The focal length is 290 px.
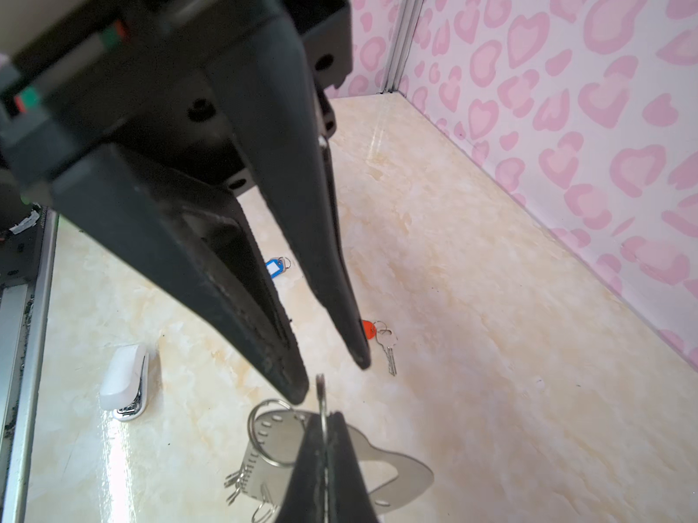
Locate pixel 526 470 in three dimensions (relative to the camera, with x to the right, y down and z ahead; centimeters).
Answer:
(17.0, 19.0, 30.0)

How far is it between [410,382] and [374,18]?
2.434 feet

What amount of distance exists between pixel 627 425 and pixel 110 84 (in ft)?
1.65

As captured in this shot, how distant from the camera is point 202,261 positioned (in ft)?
0.23

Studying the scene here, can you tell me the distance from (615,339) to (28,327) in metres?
0.71

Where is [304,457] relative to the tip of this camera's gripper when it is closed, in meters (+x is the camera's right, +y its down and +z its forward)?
(-0.002, -0.005, -0.021)

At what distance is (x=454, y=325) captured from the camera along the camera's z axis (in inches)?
15.11

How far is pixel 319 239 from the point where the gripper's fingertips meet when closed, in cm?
6.0

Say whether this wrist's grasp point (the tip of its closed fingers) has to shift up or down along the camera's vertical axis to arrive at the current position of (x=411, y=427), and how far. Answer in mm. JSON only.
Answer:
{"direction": "down", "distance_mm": 106}

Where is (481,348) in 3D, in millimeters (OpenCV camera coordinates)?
(158, 99, 371)

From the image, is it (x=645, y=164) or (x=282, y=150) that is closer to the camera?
(x=282, y=150)

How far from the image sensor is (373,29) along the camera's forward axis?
70.4 centimetres

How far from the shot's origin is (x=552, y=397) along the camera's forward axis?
1.152 feet

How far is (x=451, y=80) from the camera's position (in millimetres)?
666

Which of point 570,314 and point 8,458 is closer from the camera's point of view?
point 8,458

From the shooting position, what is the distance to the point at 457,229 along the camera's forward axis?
0.49 m

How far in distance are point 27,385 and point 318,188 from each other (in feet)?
1.22

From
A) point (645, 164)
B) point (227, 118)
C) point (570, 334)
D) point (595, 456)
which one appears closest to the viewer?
point (227, 118)

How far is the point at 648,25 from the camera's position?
1.335 ft

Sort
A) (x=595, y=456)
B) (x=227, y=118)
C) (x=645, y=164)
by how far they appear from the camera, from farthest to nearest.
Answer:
1. (x=645, y=164)
2. (x=595, y=456)
3. (x=227, y=118)

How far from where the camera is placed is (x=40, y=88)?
0.06m

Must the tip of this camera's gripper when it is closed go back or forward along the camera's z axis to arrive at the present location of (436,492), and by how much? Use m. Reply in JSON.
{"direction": "forward", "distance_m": 0.180}

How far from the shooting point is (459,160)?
2.038 ft

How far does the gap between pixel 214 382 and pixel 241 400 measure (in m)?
0.03

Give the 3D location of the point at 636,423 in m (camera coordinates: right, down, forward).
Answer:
(0.315, 0.168, 0.353)

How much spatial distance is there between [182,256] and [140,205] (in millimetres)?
14

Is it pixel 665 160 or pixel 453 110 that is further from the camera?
pixel 453 110
